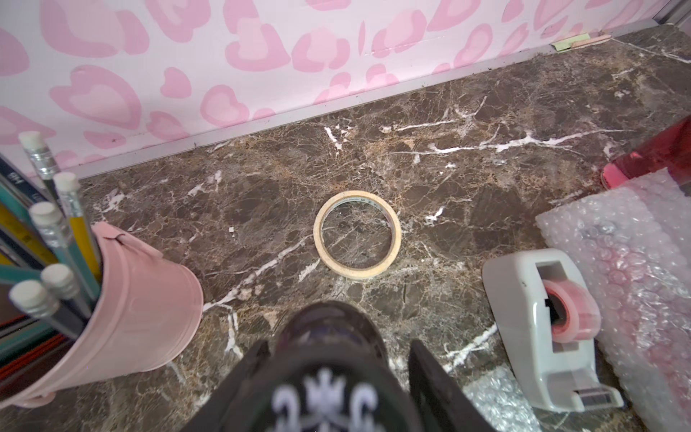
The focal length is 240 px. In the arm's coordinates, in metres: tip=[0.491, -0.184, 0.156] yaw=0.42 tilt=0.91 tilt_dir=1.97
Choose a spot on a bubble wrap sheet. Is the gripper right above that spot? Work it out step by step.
Bubble wrap sheet: at (622, 231)
Spot straight below the gripper: (334, 344)
Offset right in the picture ≈ 0.239 m
Offset up in the picture ≈ 0.079 m
Picture right, in the arm's axes = (cos(yaw), sin(yaw)) = (cos(0.42), sin(0.42)) = (0.913, 0.408)
Picture up, in the arm's axes = (-sin(yaw), cos(yaw)) = (-0.408, 0.913)
Move = offset right * picture right + offset up * picture up = 0.239 * (0.913, 0.408) + 0.079 * (-0.408, 0.913) = (0.186, 0.170) m
Goal = tip + move = (0.491, -0.184) + (0.186, 0.170) = (0.677, -0.014) m
Distance to move = sqrt(0.186^2 + 0.170^2) = 0.252 m
Lined up (within 0.02 m)? 0.252 >= 0.02, so no
